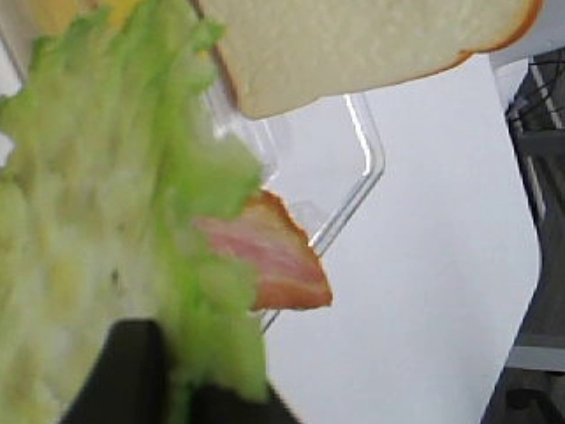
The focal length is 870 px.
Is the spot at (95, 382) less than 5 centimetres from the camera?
No
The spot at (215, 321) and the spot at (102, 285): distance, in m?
0.029 metres
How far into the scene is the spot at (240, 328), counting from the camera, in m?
0.100 metres
